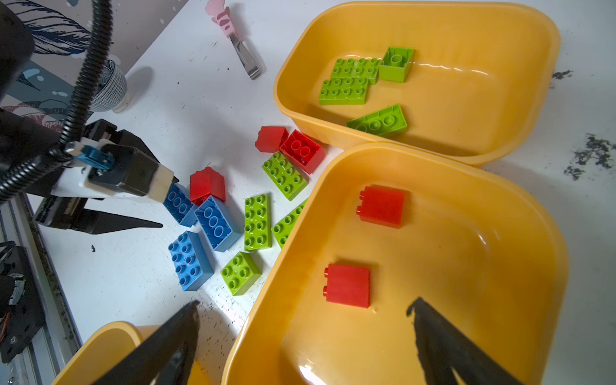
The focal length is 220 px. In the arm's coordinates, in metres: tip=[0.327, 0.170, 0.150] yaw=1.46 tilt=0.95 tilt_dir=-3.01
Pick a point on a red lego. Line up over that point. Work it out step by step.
Red lego: pixel (347, 289)
Going straight down, the gripper lands at: (346, 304)
Gap right in the image ≈ 0.003 m
Gap up in the image ≈ 0.011 m
Image right, in the arm's axes = (cos(yaw), sin(yaw)) = (cos(1.46), sin(1.46)) = (0.111, 0.994)
Image up, in the arm's axes = (-sin(yaw), cos(yaw)) = (-0.994, 0.111)
Move = gap right · image right + gap up · image up = 0.003 · (0.111, 0.994) + 0.011 · (-0.994, 0.111) = (-0.011, 0.004) m
Goal = tip + move = (0.327, 0.170) + (-0.011, 0.004) = (0.316, 0.174) m
Distance to move = √((-0.011)² + 0.004²) = 0.012 m
Lined up before moving (within 0.02 m)? 0.012 < 0.02, so yes
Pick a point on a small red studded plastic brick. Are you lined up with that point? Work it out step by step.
Small red studded plastic brick: pixel (300, 149)
Going straight down, the gripper lands at: (346, 304)
Gap right in the image ≈ -0.042 m
Gap up in the image ≈ 0.162 m
Image right, in the arm's axes = (cos(yaw), sin(yaw)) = (cos(1.46), sin(1.46)) = (0.111, 0.994)
Image up, in the arm's axes = (-sin(yaw), cos(yaw)) = (-0.994, 0.111)
Move = gap right · image right + gap up · image up = -0.042 · (0.111, 0.994) + 0.162 · (-0.994, 0.111) = (-0.166, -0.024) m
Goal = tip + move = (0.327, 0.170) + (-0.166, -0.024) = (0.161, 0.146) m
Distance to move = √((-0.166)² + (-0.024)²) = 0.168 m
Lined up (within 0.02 m)? 0.168 ≥ 0.02, so no
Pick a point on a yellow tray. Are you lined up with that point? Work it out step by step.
Yellow tray: pixel (469, 97)
Going straight down, the gripper lands at: (346, 304)
Gap right in the image ≈ 0.154 m
Gap up in the image ≈ 0.195 m
Image right, in the arm's axes = (cos(yaw), sin(yaw)) = (cos(1.46), sin(1.46)) = (0.111, 0.994)
Image up, in the arm's axes = (-sin(yaw), cos(yaw)) = (-0.994, 0.111)
Move = gap right · image right + gap up · image up = 0.154 · (0.111, 0.994) + 0.195 · (-0.994, 0.111) = (-0.177, 0.175) m
Goal = tip + move = (0.327, 0.170) + (-0.177, 0.175) = (0.150, 0.345) m
Distance to move = √((-0.177)² + 0.175²) = 0.249 m
Lined up (within 0.02 m)? 0.249 ≥ 0.02, so no
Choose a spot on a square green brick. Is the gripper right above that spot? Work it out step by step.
Square green brick: pixel (240, 273)
Going straight down, the gripper lands at: (346, 304)
Gap right in the image ≈ -0.112 m
Gap up in the image ≈ 0.028 m
Image right, in the arm's axes = (cos(yaw), sin(yaw)) = (cos(1.46), sin(1.46)) = (0.111, 0.994)
Image up, in the arm's axes = (-sin(yaw), cos(yaw)) = (-0.994, 0.111)
Move = gap right · image right + gap up · image up = -0.112 · (0.111, 0.994) + 0.028 · (-0.994, 0.111) = (-0.040, -0.108) m
Goal = tip + move = (0.327, 0.170) + (-0.040, -0.108) = (0.287, 0.062) m
Distance to move = √((-0.040)² + (-0.108)²) = 0.115 m
Lined up (within 0.02 m)? 0.115 ≥ 0.02, so no
